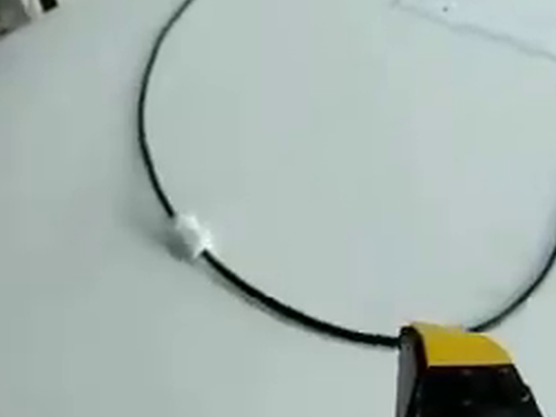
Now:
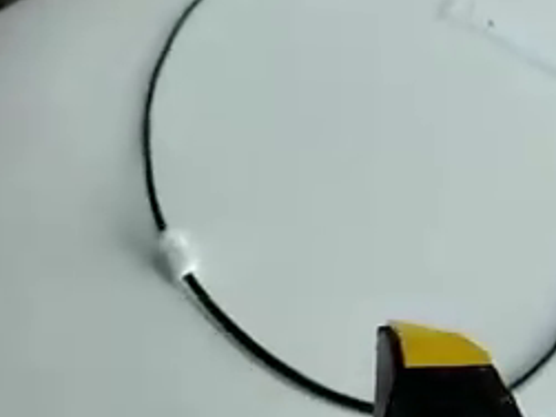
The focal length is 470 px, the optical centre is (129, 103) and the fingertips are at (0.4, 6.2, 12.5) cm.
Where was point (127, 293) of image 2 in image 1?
[144, 275]
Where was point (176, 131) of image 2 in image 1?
[170, 133]
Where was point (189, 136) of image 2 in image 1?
[182, 135]
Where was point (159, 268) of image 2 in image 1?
[174, 250]
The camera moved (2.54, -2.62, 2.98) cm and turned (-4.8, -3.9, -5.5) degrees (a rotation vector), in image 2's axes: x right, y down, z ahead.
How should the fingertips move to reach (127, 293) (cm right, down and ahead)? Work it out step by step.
In image 1: (144, 275)
Lens distortion: small
Corrected for the turn = (144, 275) rotated by (4.8, 3.9, 5.5) degrees = (161, 234)
Shift in y = 234 - 293 = -59 px
Pixels from centre = 234 - 103 = 131 px
Depth = (focal length * move down - pixels from centre * move ahead) / shift = (470 * (-2.62) - 131 * 2.98) / (-59) = (-1231.4 - 390.38) / (-59) = -1621.78 / (-59) = 27.5 cm
Right of the camera ≈ -0.1 cm
Down from the camera ≈ 11.8 cm
From the fingertips = (right, down, depth) - fingertips = (-0.1, 11.8, 27.5) - (0.4, 6.2, 12.5) = (-0.5, 5.6, 15.0) cm
Between the fingers? no
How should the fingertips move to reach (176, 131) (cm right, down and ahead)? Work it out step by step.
In image 1: (170, 133)
Lens distortion: small
Corrected for the turn = (170, 133) rotated by (4.8, 3.9, 5.5) degrees = (201, 99)
Shift in y = 99 - 131 = -32 px
Pixels from centre = 99 - 103 = -4 px
Depth = (focal length * move down - pixels from centre * move ahead) / shift = (470 * (-2.62) - (-4) * 2.98) / (-32) = (-1231.4 - (-11.92)) / (-32) = -1219.48 / (-32) = 38.1 cm
Right of the camera = (x - centre x) * depth / focal length = (176 - 129) * 38.1 / 470 = 3.8 cm
Down from the camera = (y - centre y) * depth / focal length = (131 - 103) * 38.1 / 470 = 2.3 cm
From the fingertips = (right, down, depth) - fingertips = (3.8, 2.3, 38.1) - (0.4, 6.2, 12.5) = (3.4, -3.9, 25.6) cm
Between the fingers? no
